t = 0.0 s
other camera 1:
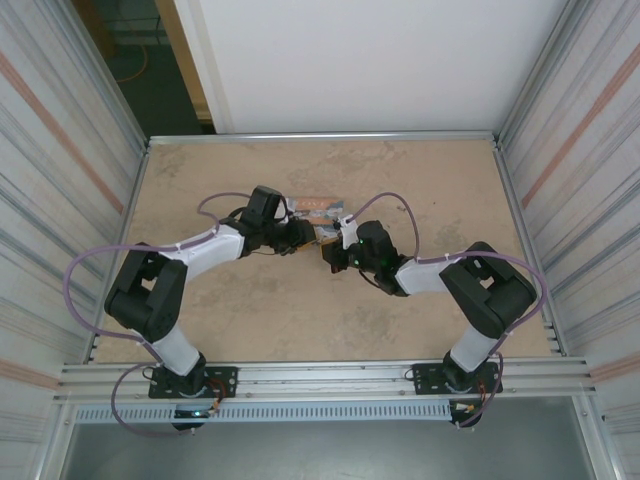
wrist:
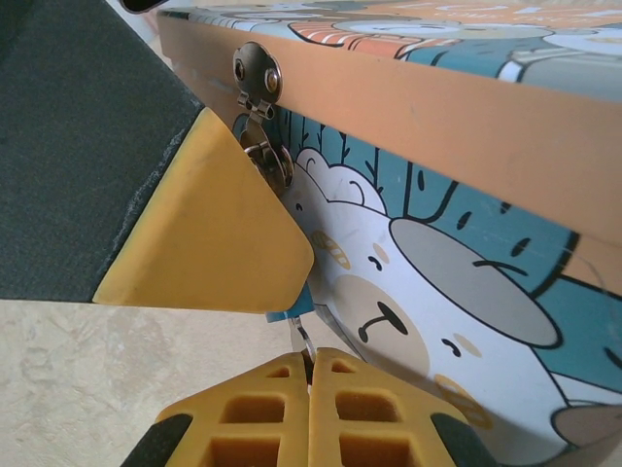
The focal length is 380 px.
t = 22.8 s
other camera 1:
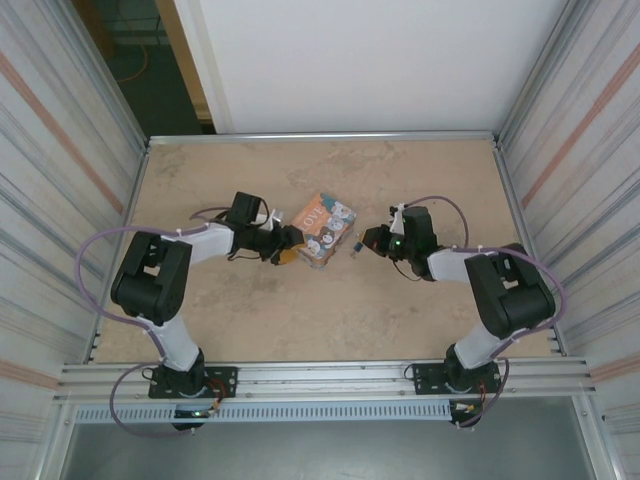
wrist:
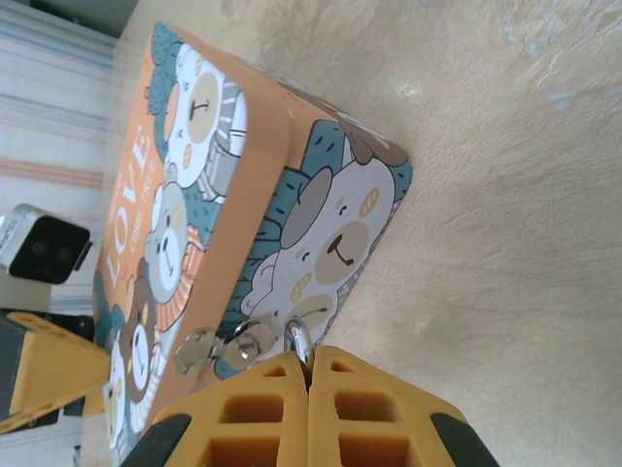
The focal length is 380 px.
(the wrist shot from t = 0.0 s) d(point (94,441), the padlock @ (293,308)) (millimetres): 185
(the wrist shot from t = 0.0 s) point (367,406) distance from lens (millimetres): 73
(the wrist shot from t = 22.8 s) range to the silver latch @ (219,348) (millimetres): 130
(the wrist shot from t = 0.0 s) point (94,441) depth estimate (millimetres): 205
